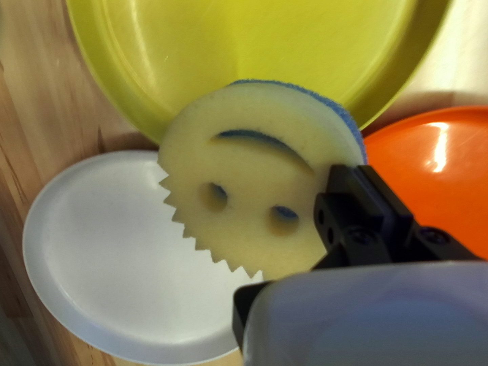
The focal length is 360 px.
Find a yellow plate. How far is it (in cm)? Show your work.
Position in the image: (168, 48)
Opposite edges: (91, 71), (413, 71)
Size in pixels = 413 - 91 = 322 px
True size ≈ 22.6 cm
Distance from the camera = focal length * true size / size in pixels = 360 * 22.6 / 322 = 25.3 cm
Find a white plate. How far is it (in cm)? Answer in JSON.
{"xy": [135, 290], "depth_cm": 38.8}
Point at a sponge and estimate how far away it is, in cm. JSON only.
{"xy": [254, 142], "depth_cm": 15.4}
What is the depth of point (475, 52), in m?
0.259
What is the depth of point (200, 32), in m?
0.266
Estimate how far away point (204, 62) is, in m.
0.276
